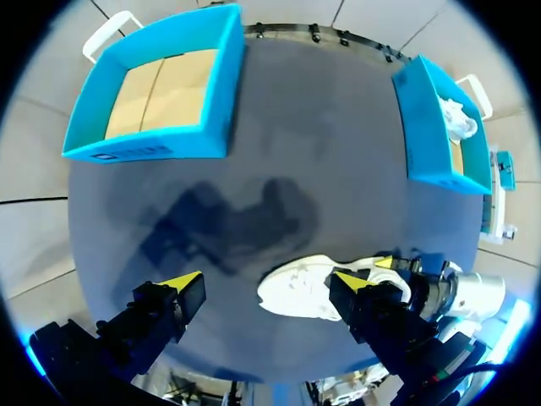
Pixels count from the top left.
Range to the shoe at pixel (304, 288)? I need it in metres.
Approximately 0.267 m.

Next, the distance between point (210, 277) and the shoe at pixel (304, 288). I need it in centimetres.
Approximately 18.6 cm.

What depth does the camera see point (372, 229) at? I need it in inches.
Approximately 13.1 in.

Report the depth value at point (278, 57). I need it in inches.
Approximately 11.9 in.

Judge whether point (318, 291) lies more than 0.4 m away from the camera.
No.

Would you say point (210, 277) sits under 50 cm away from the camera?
Yes.

